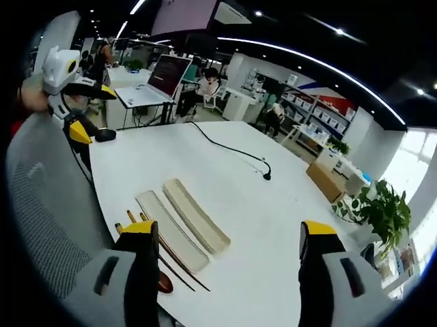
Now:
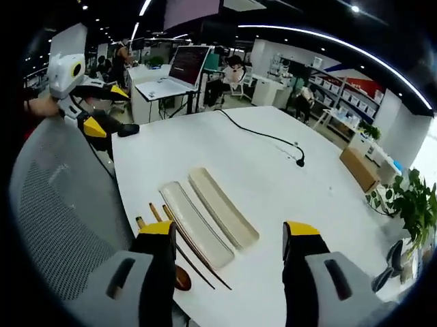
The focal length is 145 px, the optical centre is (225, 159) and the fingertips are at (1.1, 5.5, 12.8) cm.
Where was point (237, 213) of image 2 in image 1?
[210, 221]
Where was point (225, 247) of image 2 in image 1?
[200, 252]
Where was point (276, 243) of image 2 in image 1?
[247, 248]
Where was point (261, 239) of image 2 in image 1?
[232, 244]
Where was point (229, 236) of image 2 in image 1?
[203, 242]
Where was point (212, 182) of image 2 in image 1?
[184, 192]
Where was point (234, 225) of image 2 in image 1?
[207, 232]
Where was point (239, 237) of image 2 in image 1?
[212, 243]
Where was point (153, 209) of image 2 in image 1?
[131, 216]
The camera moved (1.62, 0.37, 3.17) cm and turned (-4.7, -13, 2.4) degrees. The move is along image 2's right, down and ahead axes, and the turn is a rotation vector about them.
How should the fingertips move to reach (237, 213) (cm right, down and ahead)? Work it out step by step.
In image 1: (210, 221)
Lens distortion: small
Corrected for the turn = (210, 221) rotated by (4.7, 13, -2.4) degrees = (245, 207)
Disparity in x = 245 - 237 = 8 px, too small to triangulate
Depth by eye ≈ 31.3 cm
Right of the camera ≈ 2.8 cm
Down from the camera ≈ 12.4 cm
From the fingertips = (right, down, depth) - fingertips = (2.8, 12.4, 31.3) - (1.1, 5.5, 12.8) = (1.7, 6.9, 18.5) cm
Would the fingertips close on that exact spot? no
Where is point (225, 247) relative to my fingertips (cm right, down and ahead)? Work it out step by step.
In image 1: (200, 252)
Lens distortion: too large to triangulate
Depth by eye ≈ 25.7 cm
Right of the camera ≈ 0.0 cm
Down from the camera ≈ 18.1 cm
From the fingertips = (right, down, depth) - fingertips = (0.0, 18.1, 25.7) - (1.1, 5.5, 12.8) = (-1.1, 12.6, 12.9) cm
Would the fingertips close on that exact spot? no
